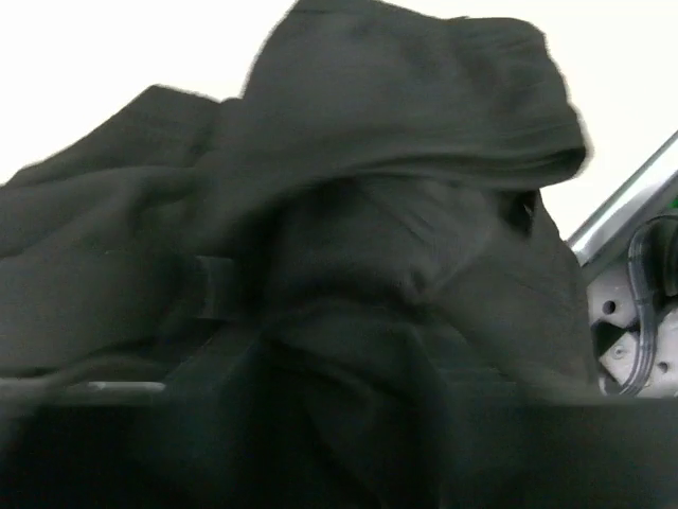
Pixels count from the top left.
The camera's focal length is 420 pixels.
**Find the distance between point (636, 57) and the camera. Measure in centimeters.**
about 16.6 cm

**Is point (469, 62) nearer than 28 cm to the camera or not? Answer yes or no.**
yes

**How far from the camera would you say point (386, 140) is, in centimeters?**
about 13.7 cm

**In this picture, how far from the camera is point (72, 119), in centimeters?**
about 14.5 cm

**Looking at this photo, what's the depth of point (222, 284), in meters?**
about 0.144 m

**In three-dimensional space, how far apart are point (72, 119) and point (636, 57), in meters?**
about 0.217 m

